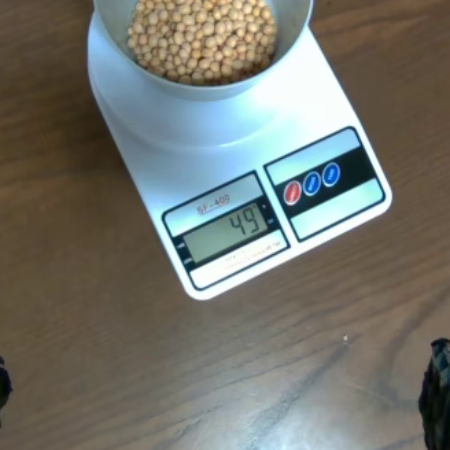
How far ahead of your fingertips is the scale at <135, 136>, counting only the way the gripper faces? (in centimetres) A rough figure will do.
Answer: approximately 21 cm
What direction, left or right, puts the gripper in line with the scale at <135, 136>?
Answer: left
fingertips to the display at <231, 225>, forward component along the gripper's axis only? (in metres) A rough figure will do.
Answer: approximately 0.18 m
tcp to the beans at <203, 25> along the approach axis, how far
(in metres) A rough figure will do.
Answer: approximately 0.22 m
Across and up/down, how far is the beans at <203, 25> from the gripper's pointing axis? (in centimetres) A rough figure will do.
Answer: left: 1 cm, then up: 6 cm
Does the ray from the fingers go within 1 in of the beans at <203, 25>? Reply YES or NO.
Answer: NO
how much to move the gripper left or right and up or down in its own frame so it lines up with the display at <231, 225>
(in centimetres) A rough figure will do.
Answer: right: 1 cm, then down: 6 cm
